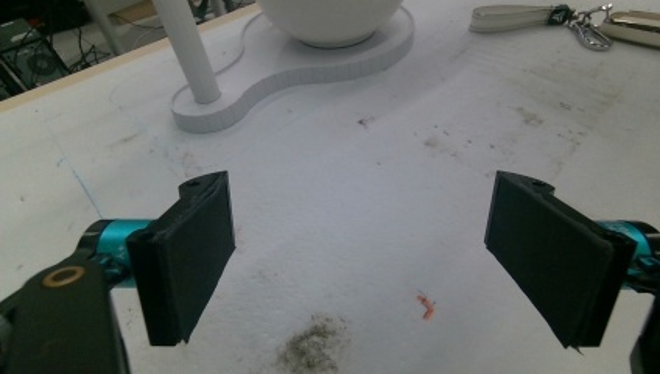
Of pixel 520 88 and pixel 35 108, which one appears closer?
pixel 520 88

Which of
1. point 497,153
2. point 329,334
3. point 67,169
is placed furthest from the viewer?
point 67,169

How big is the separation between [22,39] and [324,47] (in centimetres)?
149.9

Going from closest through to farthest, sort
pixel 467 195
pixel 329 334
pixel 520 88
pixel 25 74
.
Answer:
pixel 329 334, pixel 467 195, pixel 520 88, pixel 25 74

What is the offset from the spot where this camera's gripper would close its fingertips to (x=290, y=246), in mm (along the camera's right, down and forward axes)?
(-31, 24, 67)

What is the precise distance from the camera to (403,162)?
217mm

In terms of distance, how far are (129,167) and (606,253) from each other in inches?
10.13

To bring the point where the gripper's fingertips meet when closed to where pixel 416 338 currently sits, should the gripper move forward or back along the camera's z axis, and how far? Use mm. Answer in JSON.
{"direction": "forward", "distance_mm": 31}

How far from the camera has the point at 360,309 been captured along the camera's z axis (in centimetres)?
15.5

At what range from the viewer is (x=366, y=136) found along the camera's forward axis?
23.7 centimetres

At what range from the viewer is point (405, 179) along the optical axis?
20.7 centimetres

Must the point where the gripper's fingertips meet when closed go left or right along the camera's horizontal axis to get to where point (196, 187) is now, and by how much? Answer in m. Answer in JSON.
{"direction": "left", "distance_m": 0.046}

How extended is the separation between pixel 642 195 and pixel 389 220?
140 millimetres

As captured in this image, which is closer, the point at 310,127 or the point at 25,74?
the point at 310,127

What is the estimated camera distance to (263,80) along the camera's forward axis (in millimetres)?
276

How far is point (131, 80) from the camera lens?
12.53 inches

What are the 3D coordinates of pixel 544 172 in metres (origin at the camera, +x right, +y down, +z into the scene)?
(0.129, -0.009, 0.203)

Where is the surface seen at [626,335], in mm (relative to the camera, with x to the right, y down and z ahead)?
(122, 61, 139)

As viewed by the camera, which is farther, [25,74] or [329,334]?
[25,74]

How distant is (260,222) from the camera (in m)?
0.193

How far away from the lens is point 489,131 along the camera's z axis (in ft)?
0.762

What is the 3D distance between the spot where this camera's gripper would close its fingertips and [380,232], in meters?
0.073

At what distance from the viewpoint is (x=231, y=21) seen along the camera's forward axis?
388mm

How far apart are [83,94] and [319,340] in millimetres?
315

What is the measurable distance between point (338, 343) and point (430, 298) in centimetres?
4.7

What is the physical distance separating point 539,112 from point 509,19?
0.133m

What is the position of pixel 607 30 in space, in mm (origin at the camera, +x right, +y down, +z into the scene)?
(246, -139, 297)
